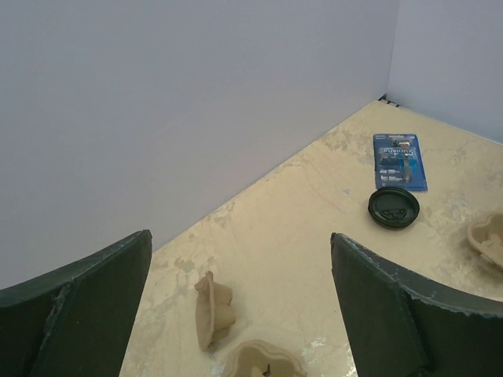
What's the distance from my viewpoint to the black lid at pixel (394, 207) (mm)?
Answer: 600
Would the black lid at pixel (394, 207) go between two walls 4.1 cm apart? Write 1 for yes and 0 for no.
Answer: 0
